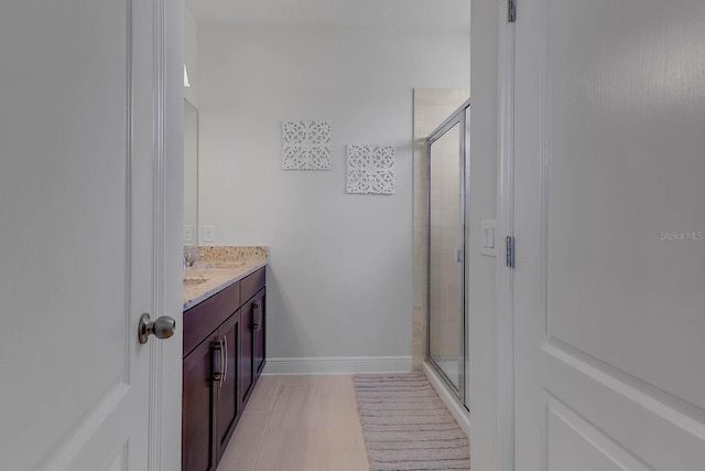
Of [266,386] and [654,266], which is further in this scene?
[266,386]

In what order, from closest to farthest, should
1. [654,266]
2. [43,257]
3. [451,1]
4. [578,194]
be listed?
[43,257] → [654,266] → [578,194] → [451,1]

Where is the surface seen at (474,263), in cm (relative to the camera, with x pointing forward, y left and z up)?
(139, -46, -10)

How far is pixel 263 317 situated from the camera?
275 centimetres

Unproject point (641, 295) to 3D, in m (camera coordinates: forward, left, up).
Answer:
(0.62, -0.48, -0.10)

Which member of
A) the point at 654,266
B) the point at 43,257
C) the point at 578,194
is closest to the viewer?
the point at 43,257

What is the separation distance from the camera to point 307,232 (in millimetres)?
2859

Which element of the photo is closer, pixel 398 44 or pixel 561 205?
pixel 561 205

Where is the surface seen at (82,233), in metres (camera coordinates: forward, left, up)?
(0.51, 0.37, 0.00)

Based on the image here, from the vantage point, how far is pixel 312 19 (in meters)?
2.76

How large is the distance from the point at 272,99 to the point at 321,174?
679 mm

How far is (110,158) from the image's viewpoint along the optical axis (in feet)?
1.96

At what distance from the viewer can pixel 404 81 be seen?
2914 mm

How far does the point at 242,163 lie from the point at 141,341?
2.29 m

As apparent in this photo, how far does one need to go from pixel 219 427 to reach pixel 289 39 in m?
2.64

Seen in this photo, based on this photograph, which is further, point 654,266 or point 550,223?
point 550,223

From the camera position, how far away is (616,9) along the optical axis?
26.6 inches

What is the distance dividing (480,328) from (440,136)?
1.69m

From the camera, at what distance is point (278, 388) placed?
2.60 metres

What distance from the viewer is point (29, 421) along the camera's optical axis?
16.0 inches

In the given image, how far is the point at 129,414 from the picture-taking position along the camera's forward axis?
2.17 ft

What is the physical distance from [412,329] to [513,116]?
2.15m

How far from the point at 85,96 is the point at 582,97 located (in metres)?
0.88
